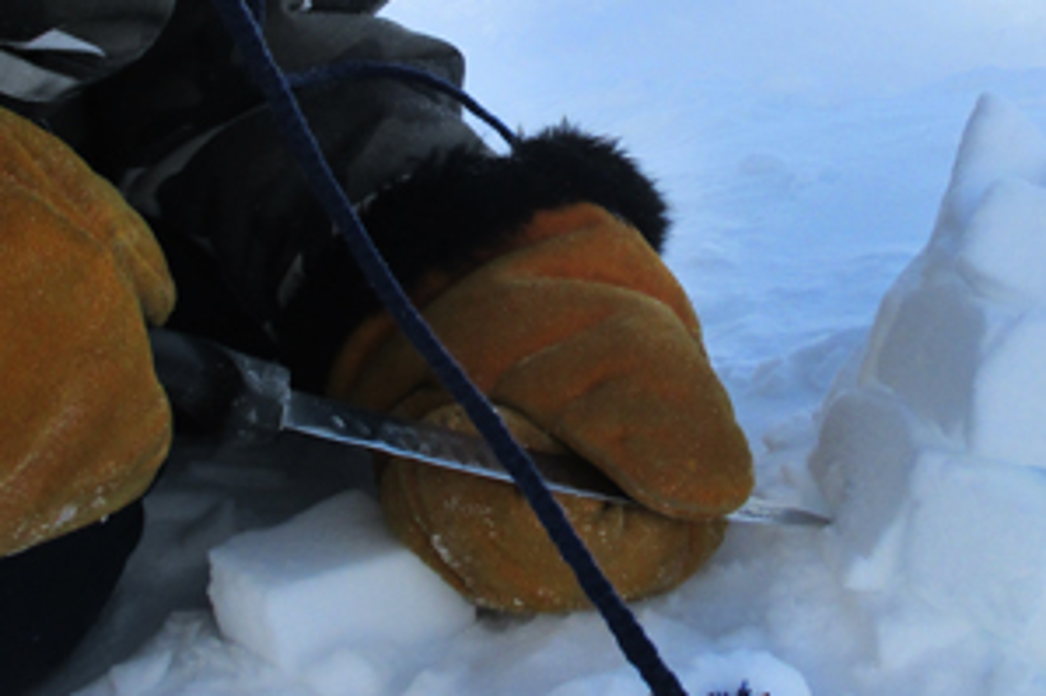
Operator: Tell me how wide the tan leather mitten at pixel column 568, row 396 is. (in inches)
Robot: approx. 5.8 inches
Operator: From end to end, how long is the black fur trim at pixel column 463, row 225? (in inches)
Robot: approx. 7.0 inches
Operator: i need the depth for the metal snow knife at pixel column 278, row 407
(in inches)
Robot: approx. 30.1 inches
